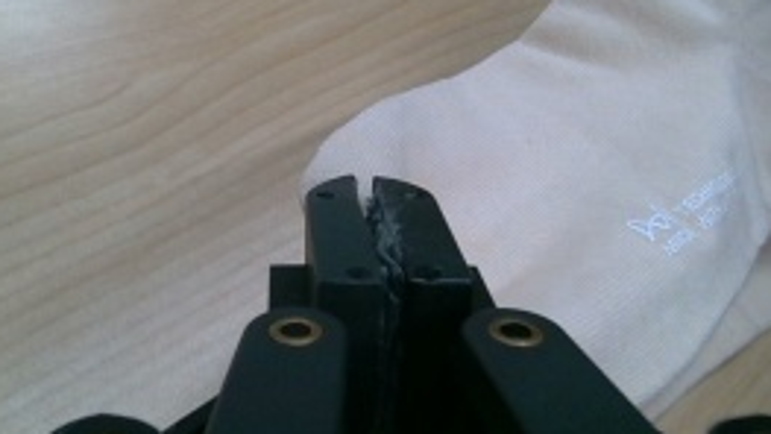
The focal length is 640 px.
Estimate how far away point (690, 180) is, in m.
0.14
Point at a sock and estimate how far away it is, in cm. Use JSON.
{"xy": [620, 156], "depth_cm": 14.4}
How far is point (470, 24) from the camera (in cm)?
23.2
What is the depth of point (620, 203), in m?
0.13
